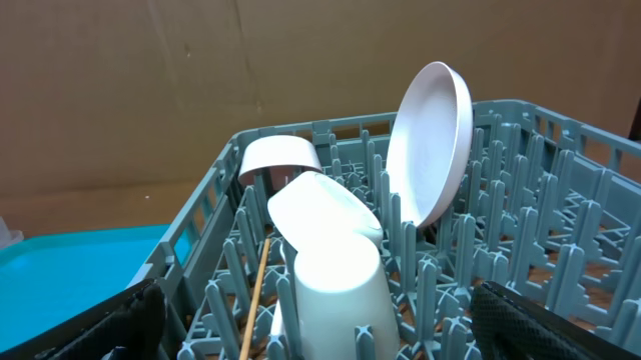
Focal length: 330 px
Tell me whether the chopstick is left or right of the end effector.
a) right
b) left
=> b
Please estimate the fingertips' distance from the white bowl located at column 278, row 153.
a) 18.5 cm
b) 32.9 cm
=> b
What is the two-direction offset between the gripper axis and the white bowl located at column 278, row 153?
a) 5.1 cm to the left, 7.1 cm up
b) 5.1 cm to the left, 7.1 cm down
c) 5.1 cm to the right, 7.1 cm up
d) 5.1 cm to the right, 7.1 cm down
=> b
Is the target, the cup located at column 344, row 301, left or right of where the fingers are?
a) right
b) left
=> a
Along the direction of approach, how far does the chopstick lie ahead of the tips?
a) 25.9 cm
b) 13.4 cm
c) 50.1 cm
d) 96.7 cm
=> a
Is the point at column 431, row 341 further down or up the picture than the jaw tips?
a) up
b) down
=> b
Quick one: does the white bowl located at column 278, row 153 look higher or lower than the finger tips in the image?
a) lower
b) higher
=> b
